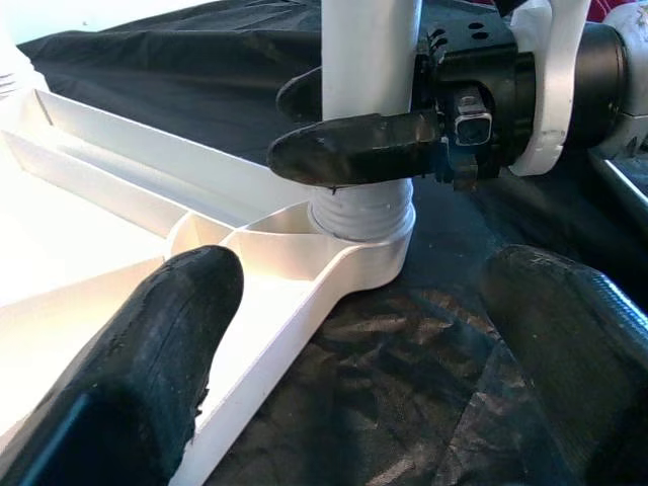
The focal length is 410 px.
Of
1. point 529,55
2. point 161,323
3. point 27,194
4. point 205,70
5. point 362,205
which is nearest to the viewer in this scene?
point 161,323

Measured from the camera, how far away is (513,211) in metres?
0.270

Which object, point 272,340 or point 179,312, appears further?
point 272,340

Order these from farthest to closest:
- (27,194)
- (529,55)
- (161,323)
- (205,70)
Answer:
(205,70) > (27,194) > (529,55) > (161,323)

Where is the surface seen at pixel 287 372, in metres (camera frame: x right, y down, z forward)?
(-0.018, 0.058, 0.189)

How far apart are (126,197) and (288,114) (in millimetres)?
108

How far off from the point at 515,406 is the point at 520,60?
0.445 ft

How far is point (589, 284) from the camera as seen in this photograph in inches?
2.71

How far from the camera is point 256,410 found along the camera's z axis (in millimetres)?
169

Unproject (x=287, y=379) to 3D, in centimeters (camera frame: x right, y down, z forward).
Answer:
(-1.7, 6.0, 18.7)

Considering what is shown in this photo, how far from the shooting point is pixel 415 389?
181 millimetres

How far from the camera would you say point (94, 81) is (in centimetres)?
41.1

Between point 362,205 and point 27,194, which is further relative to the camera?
point 27,194

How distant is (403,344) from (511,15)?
0.476 ft

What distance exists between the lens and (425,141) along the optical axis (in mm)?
152

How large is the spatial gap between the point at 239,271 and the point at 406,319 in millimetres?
130

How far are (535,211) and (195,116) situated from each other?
28.0cm

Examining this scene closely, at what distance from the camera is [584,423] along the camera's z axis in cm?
6.6

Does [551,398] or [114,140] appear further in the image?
[114,140]

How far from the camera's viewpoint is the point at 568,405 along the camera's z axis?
7.0 cm

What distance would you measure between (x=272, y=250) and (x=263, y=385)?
67mm

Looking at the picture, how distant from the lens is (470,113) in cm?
14.3

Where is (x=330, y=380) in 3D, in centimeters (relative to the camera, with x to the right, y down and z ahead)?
(0.2, 6.0, 18.6)
